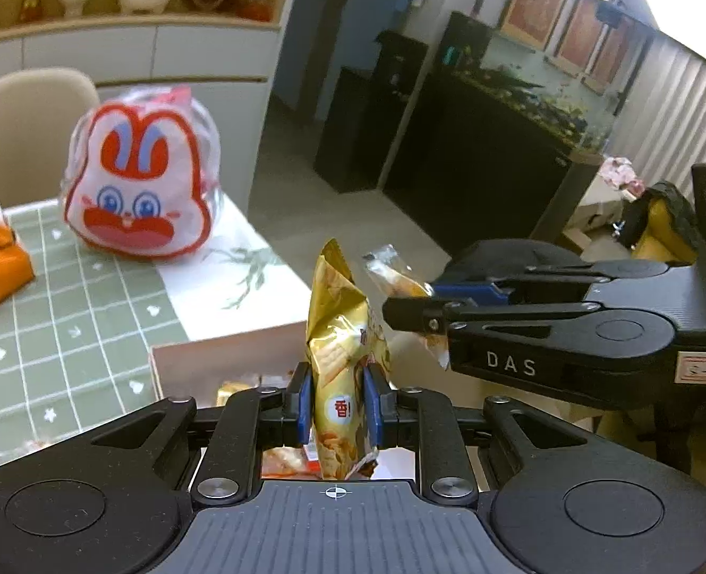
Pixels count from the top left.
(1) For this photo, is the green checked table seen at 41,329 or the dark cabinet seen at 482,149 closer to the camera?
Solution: the green checked table
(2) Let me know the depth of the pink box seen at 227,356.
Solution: 363 millimeters
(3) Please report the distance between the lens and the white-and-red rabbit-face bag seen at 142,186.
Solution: 401 millimeters
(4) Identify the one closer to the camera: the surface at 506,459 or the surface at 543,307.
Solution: the surface at 506,459
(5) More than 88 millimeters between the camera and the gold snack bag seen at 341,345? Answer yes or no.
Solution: yes
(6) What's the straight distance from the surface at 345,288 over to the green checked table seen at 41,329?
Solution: 400 millimeters
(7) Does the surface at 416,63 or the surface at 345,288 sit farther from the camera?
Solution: the surface at 416,63
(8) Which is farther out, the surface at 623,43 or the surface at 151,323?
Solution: the surface at 623,43
